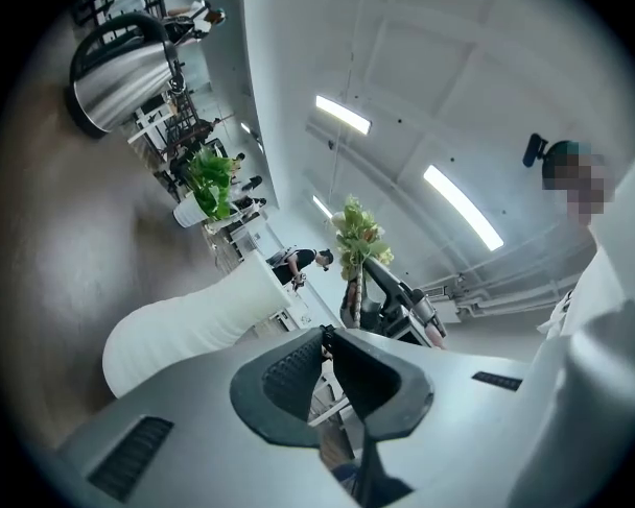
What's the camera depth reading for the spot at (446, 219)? Around 222 cm.
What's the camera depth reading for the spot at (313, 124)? Around 332 cm.
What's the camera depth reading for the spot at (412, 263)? Around 343 cm.
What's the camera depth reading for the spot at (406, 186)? Around 255 cm.
